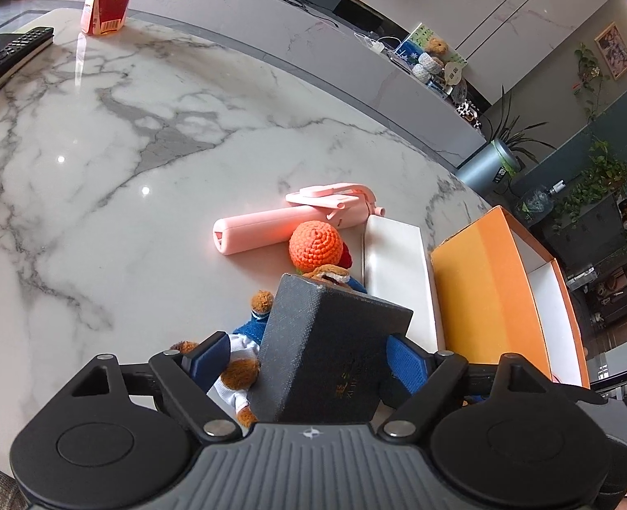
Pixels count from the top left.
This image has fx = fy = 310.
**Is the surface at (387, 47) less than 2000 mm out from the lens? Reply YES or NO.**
YES

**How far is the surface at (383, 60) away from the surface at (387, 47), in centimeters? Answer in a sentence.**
distance from the surface at (383, 60) to the surface at (387, 47) is roughly 21.8 cm

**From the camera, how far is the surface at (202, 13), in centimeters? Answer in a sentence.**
The surface at (202, 13) is at a depth of 113.0 cm.

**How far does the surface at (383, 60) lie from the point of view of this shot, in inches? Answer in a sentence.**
The surface at (383, 60) appears at a camera distance of 53.3 in.

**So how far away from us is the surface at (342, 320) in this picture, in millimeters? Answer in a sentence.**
Relative to the camera, the surface at (342, 320) sits at a depth of 116 mm.

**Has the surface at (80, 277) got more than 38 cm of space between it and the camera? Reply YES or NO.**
NO

